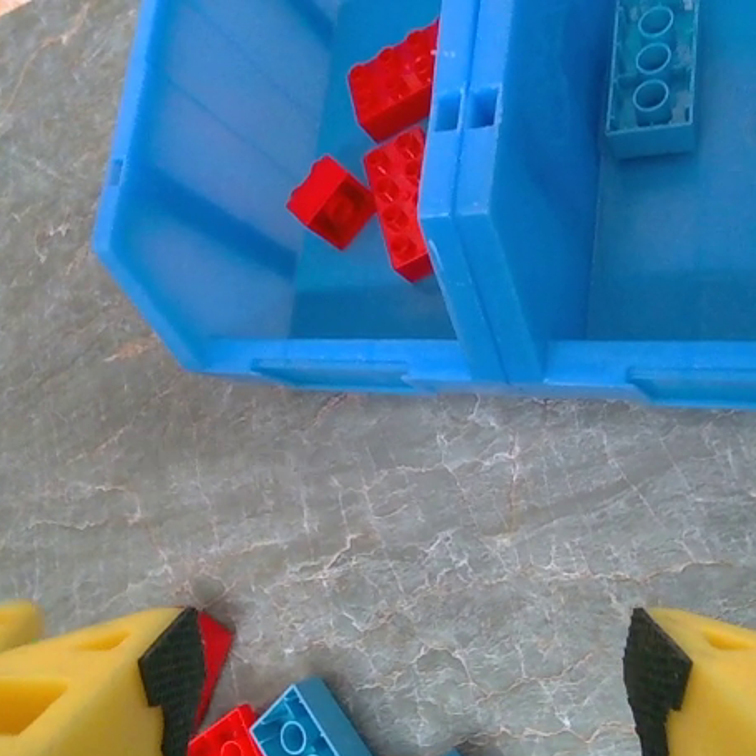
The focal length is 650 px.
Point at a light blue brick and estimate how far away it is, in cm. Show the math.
Position in the image: (657, 32)
Opposite edges: (610, 78), (696, 80)
Size in pixels = √((696 − 610)² + (80 − 78)²) = 86 px
Actual size ≈ 3.3 cm
Distance = focal length × actual size / size in pixels = 650 × 3.3 / 86 = 24.9 cm
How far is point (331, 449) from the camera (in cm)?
31.5
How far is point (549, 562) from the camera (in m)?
0.259
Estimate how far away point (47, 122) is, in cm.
48.2
